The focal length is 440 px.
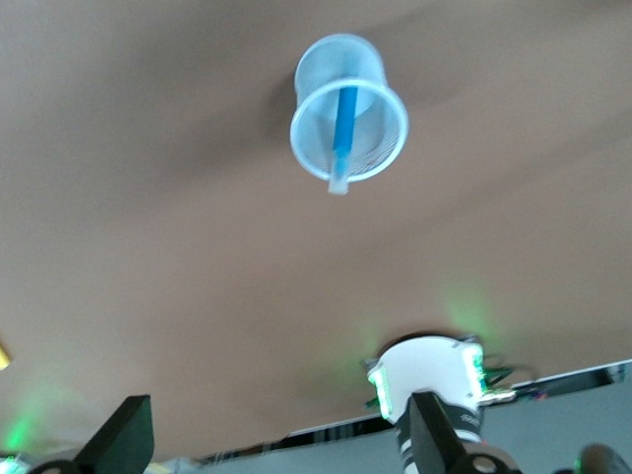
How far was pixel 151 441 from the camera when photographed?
0.146 metres

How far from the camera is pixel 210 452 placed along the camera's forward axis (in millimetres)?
1005

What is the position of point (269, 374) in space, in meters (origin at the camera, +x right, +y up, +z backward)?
(-0.081, -0.242, -0.769)

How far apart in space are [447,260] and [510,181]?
136mm

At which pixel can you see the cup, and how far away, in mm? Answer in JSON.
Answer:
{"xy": [337, 63], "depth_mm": 355}

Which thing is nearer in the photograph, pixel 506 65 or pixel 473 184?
pixel 506 65

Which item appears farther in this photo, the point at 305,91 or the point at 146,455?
the point at 305,91

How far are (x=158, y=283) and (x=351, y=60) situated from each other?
40.3 centimetres

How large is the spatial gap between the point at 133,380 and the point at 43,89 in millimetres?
544

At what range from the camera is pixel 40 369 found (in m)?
0.749

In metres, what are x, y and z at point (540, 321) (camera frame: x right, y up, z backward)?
(0.345, -0.129, -0.674)

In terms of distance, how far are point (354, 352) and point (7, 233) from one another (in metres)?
0.522

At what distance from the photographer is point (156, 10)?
368 millimetres

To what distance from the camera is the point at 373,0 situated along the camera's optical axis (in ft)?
1.200

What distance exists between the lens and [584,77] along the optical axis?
16.29 inches

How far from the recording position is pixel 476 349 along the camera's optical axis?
0.698 m

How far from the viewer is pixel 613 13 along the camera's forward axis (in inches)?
14.78

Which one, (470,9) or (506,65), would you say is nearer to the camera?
(470,9)
